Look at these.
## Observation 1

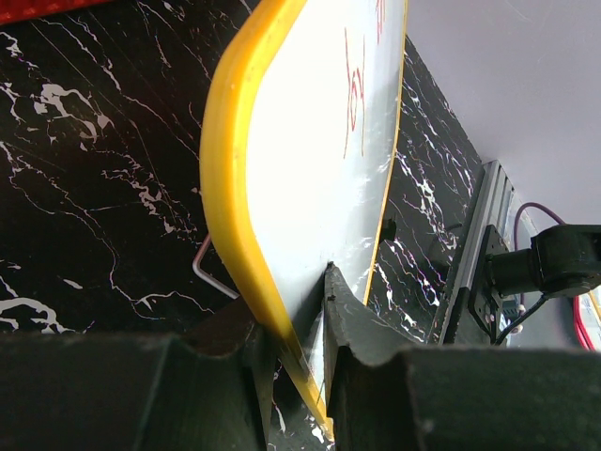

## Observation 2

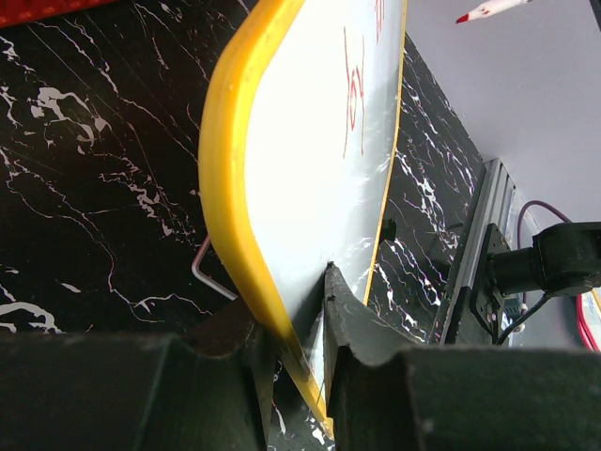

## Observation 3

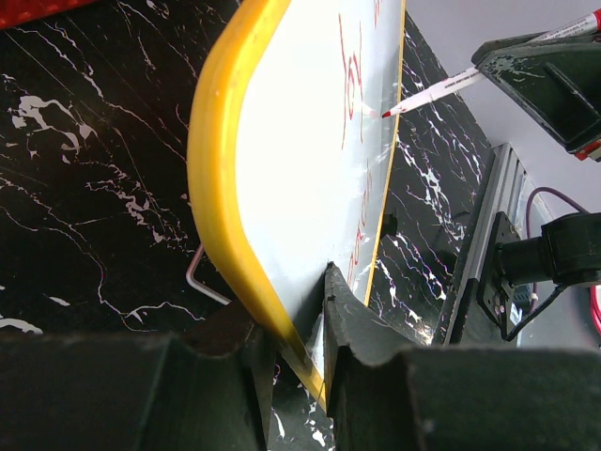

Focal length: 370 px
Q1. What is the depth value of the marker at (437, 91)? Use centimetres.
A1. Approximately 24.4 cm

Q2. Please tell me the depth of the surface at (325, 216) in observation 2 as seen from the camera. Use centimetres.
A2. Approximately 13.9 cm

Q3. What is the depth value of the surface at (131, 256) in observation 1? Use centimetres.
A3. Approximately 22.8 cm

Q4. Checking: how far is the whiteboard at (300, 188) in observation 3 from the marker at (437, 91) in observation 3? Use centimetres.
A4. Approximately 18.2 cm

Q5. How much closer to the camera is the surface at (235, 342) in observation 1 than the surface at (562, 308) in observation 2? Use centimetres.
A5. 66.4 cm

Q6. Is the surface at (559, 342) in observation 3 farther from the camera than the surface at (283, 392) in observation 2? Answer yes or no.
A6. Yes

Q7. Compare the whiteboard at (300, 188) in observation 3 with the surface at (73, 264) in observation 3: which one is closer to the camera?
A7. The whiteboard at (300, 188) in observation 3

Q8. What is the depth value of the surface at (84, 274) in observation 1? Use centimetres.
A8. Approximately 20.7 cm

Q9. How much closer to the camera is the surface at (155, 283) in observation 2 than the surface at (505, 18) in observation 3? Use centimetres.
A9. 36.8 cm

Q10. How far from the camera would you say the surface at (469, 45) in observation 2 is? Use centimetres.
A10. Approximately 65.0 cm

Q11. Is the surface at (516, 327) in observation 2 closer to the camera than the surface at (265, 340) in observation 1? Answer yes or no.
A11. No

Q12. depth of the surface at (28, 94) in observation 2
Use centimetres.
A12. Approximately 21.6 cm

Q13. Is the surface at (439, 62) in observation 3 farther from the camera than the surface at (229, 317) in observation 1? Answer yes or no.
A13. Yes

